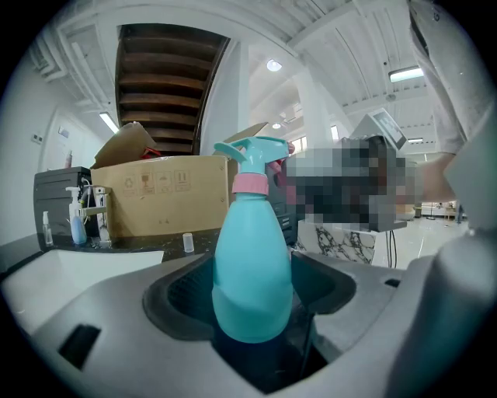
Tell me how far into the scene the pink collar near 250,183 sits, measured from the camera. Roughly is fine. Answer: Seen from the camera, the pink collar near 250,183 lies at a depth of 8 centimeters.
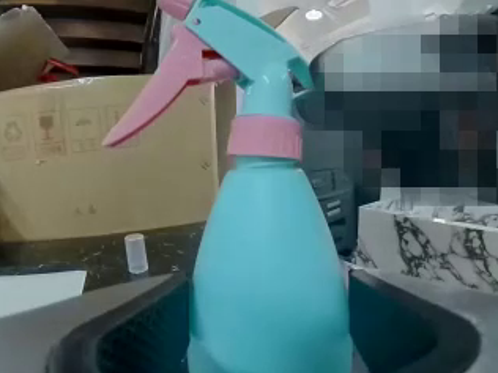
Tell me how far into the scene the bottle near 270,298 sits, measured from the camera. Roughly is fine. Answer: Seen from the camera, the bottle near 270,298 lies at a depth of 7 centimeters.
